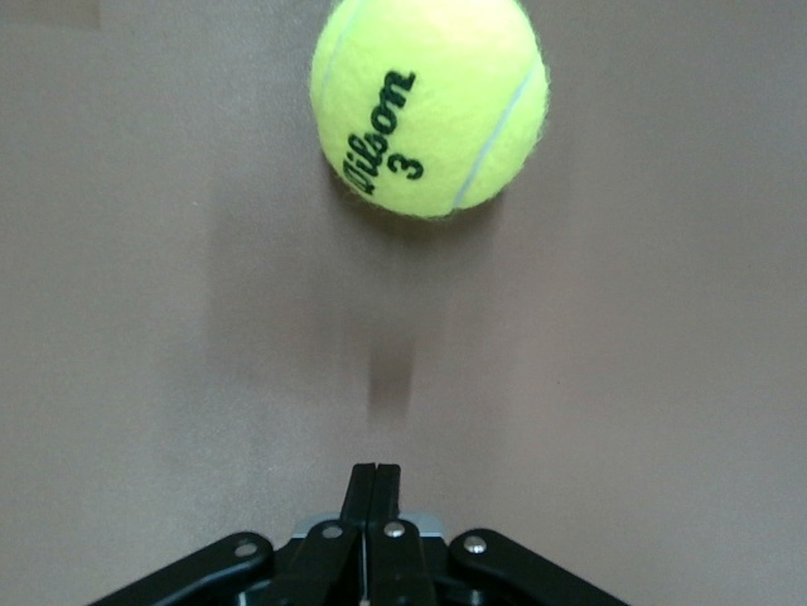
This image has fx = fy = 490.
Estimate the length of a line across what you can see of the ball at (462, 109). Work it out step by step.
True size ~ 6.5 cm
Endpoints: (313, 109), (547, 109)
Size in pixels = 547 - 313 = 234 px
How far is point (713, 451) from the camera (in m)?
0.219
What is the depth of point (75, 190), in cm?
16.2
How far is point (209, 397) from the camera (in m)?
0.179
